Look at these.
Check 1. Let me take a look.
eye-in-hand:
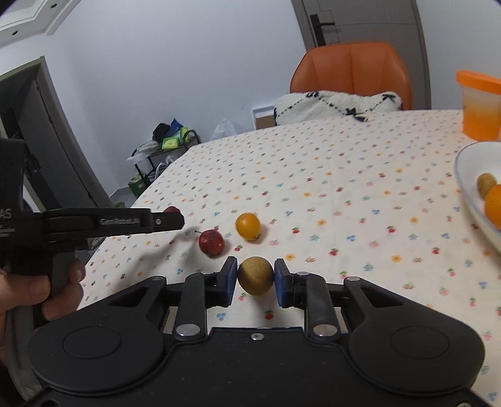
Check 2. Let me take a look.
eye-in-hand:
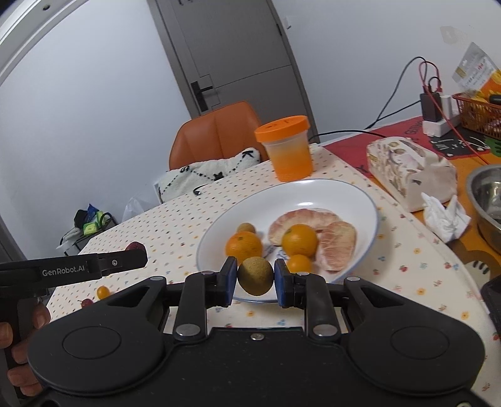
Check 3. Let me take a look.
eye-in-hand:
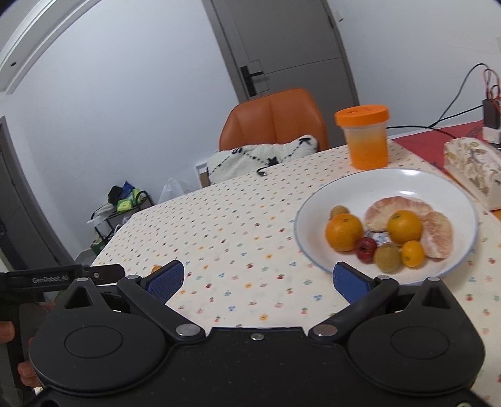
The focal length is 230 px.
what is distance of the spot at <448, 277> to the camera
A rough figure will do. 16 centimetres
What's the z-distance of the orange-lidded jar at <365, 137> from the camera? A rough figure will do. 36 centimetres
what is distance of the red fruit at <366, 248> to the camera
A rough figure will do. 21 centimetres
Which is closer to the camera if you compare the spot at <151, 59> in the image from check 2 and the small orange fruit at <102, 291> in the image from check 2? the small orange fruit at <102, 291> in the image from check 2
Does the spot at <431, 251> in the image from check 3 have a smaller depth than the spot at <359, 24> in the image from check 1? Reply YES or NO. YES
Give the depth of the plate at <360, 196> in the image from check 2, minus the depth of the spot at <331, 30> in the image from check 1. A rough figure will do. -91 centimetres
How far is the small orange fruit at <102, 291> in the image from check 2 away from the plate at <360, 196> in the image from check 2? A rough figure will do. 39 centimetres
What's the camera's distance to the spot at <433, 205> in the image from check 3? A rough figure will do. 23 centimetres
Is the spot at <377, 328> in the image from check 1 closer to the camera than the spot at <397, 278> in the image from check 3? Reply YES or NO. YES
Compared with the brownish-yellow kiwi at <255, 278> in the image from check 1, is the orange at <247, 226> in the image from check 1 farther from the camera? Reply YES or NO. YES
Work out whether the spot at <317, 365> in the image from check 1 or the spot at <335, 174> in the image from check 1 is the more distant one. the spot at <335, 174> in the image from check 1
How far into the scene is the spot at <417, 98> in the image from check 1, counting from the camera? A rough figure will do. 128 centimetres
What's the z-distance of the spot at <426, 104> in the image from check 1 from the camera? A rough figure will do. 128 centimetres
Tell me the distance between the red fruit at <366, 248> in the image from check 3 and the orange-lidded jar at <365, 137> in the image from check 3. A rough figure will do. 24 centimetres
